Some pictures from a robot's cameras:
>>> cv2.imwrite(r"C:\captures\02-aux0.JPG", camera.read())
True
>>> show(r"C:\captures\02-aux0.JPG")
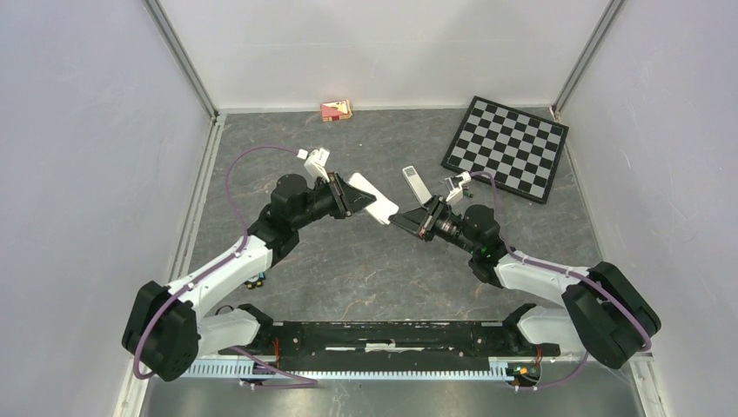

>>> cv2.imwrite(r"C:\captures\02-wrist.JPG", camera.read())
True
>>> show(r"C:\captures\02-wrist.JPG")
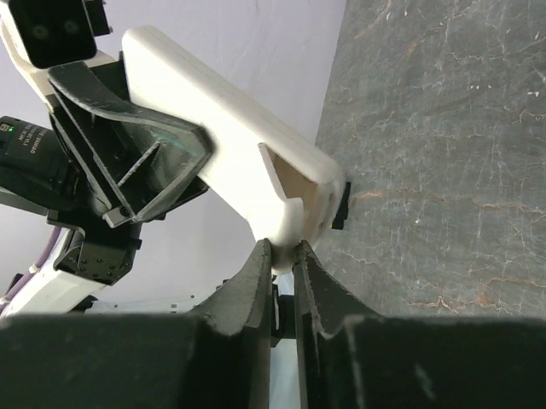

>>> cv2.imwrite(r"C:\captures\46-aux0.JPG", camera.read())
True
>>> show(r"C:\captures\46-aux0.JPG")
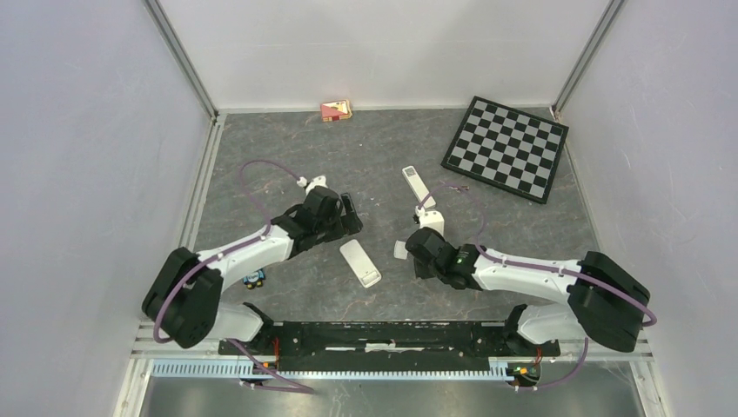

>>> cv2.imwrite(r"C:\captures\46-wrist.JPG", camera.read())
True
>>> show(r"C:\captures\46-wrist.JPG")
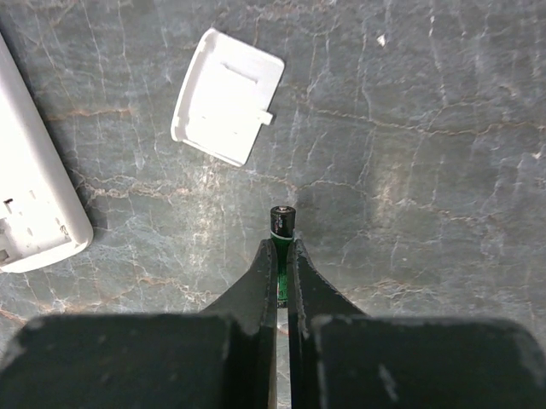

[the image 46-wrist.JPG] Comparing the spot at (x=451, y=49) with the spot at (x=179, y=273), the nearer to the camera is the spot at (x=451, y=49).
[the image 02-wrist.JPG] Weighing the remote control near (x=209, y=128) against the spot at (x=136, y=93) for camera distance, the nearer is the remote control near (x=209, y=128).
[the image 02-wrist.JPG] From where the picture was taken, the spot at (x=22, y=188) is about 0.275 metres away.
